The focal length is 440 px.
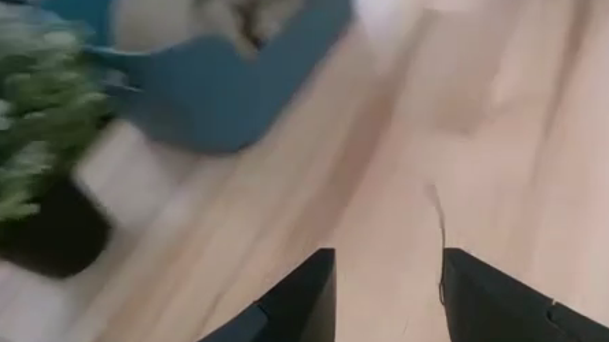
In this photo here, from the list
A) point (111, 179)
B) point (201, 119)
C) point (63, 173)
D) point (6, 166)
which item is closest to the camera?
point (6, 166)

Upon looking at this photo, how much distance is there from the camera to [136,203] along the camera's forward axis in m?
0.372

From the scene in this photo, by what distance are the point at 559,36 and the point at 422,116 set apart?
0.483 feet

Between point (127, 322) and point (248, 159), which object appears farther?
point (248, 159)

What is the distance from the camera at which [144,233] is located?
34.8 centimetres

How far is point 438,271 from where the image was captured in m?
0.264

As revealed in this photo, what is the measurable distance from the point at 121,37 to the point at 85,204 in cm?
16.4

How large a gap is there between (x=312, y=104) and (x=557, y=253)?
23.0 cm

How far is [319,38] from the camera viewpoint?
39.7cm

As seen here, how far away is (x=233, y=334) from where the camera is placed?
0.215ft

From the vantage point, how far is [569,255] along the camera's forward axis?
0.246 metres

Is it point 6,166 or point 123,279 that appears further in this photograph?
point 123,279

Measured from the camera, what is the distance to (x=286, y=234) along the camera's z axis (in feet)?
1.027

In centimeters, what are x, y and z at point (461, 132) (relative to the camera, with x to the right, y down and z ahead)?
(12.0, -3.0, 32.9)

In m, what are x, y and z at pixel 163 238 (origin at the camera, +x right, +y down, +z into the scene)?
(-0.104, 0.051, 0.340)

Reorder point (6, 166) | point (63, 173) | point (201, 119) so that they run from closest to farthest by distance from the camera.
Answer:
1. point (6, 166)
2. point (63, 173)
3. point (201, 119)

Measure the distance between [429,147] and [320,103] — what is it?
10.9cm

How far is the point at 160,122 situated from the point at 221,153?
0.172 feet

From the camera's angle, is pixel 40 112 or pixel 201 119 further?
pixel 201 119

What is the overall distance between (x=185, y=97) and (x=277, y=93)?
7.3 centimetres

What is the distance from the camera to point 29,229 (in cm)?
29.3

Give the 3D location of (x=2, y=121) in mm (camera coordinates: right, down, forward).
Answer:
(-142, -23, 226)

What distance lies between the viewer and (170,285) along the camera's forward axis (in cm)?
31.1
